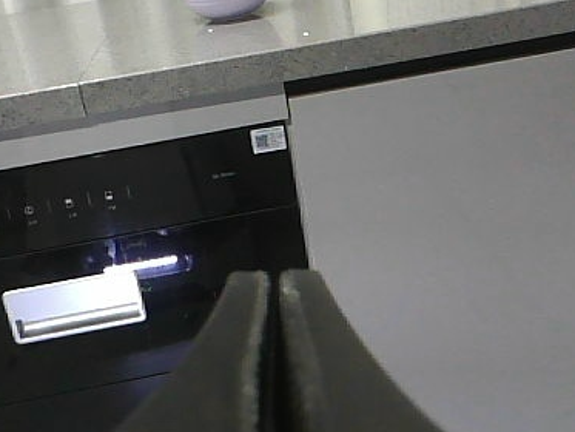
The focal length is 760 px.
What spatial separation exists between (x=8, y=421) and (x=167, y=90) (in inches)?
20.01

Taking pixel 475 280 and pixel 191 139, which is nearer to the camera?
pixel 191 139

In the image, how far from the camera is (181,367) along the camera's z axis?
90 millimetres

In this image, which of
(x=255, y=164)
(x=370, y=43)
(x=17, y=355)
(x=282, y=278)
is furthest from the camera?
(x=17, y=355)

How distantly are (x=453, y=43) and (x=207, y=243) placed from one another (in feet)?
1.255

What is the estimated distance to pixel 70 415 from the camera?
1.060 m

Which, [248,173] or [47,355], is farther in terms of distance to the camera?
[47,355]

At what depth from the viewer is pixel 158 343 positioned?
1.026m

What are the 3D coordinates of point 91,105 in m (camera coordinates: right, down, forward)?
(-0.220, -0.123, 0.859)

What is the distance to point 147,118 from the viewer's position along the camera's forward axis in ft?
2.908

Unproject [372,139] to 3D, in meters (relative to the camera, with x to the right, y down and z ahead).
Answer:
(0.102, -0.091, 0.925)

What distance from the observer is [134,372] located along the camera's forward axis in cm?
104.2

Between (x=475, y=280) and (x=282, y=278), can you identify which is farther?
(x=475, y=280)

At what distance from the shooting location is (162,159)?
3.002 feet

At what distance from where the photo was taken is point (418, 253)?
39.48 inches

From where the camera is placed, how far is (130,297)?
3.253 feet

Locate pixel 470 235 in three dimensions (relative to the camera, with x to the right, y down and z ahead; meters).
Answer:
(0.233, 0.024, 0.998)

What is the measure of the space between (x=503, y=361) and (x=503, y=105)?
1.222 feet

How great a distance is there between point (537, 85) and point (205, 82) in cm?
39.2

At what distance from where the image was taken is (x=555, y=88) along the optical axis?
0.919 meters

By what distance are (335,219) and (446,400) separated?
1.078 feet

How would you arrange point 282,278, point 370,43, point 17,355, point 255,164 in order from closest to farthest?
1. point 282,278
2. point 370,43
3. point 255,164
4. point 17,355

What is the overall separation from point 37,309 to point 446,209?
527 millimetres
